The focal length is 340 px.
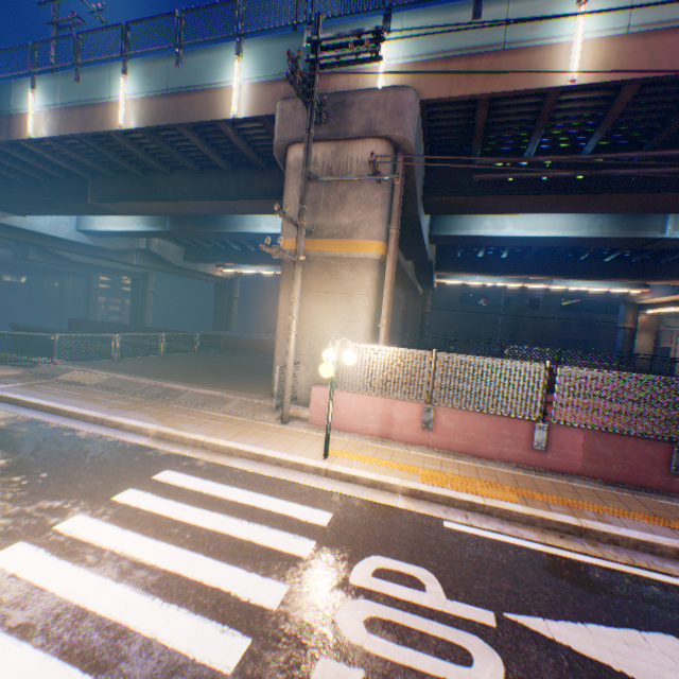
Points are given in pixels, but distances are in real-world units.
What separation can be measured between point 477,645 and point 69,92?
2078cm

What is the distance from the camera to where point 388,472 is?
6391 millimetres

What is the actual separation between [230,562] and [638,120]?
14.9 meters

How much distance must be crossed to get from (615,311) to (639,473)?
47.6m

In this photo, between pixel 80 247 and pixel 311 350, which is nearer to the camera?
pixel 311 350

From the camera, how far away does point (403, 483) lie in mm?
6012

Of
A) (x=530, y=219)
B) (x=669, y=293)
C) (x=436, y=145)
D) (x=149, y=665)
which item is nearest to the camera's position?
(x=149, y=665)

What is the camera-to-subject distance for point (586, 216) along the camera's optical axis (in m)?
16.2

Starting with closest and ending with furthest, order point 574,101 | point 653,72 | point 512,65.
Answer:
1. point 653,72
2. point 512,65
3. point 574,101

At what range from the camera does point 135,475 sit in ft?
19.1

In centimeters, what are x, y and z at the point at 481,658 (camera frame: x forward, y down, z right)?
(312, 293, 130)

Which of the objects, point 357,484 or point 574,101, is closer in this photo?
point 357,484

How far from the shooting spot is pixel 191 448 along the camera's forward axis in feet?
23.5

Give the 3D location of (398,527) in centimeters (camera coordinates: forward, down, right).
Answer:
(502, 279, 87)

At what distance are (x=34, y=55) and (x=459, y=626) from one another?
906 inches

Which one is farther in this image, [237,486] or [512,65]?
[512,65]

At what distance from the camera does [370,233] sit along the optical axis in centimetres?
962

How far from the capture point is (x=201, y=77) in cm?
1197

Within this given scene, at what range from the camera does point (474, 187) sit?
12656 mm

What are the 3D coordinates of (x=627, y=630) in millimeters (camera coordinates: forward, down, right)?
(3570, 3063, 3029)

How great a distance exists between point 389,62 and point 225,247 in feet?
92.7

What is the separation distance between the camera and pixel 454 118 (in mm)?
10797

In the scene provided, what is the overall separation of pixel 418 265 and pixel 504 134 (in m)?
15.0
